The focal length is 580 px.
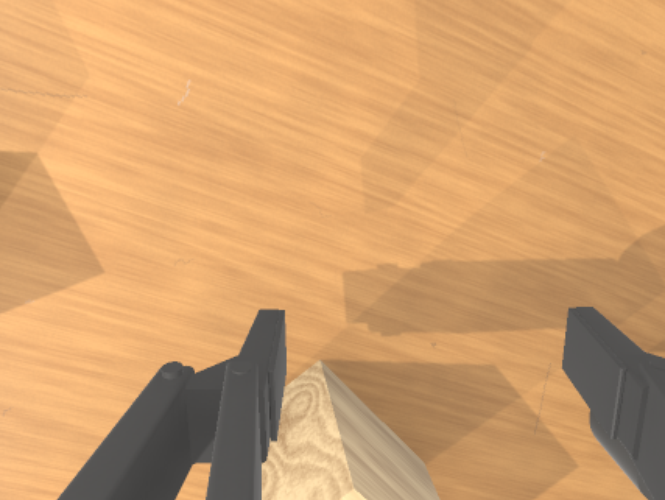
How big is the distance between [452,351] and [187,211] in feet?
0.346

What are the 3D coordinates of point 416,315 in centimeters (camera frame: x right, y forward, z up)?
(2.9, 20.3, -2.2)

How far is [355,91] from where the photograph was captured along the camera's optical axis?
0.548 ft

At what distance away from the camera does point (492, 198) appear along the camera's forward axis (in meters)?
0.189

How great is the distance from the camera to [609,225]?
20.2cm

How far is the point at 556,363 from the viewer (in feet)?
0.730

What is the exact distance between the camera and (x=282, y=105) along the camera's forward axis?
0.542 ft

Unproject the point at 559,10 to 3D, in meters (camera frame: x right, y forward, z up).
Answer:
(0.068, 0.168, 0.071)

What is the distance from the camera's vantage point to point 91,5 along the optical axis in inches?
5.75

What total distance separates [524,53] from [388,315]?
0.095 m

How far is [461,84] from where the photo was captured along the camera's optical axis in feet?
0.564

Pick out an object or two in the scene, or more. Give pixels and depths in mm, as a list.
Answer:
- block (343, 482): 157 mm

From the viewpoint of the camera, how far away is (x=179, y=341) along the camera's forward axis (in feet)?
0.626
